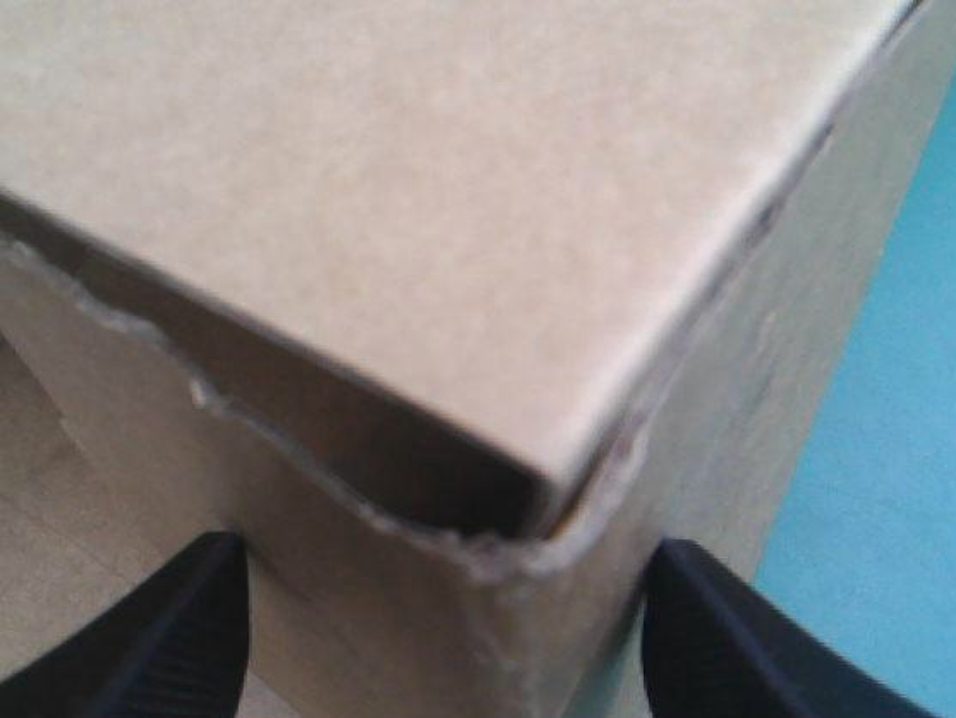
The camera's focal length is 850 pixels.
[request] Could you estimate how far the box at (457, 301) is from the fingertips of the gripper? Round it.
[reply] 2 inches.
